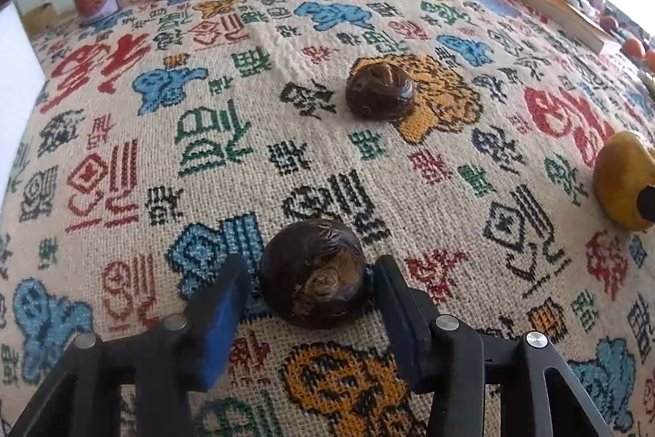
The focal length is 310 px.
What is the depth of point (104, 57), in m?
0.241
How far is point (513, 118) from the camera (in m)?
0.187
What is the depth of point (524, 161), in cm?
16.3
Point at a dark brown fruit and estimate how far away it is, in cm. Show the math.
Position in the image: (313, 264)
Opposite edges: (259, 278), (365, 271)
Apparent size = √((365 − 259)² + (278 − 271)²) = 106 px
Actual size ≈ 3.7 cm
Distance = focal length × actual size ÷ apparent size = 310 × 3.7 ÷ 106 = 10.8 cm
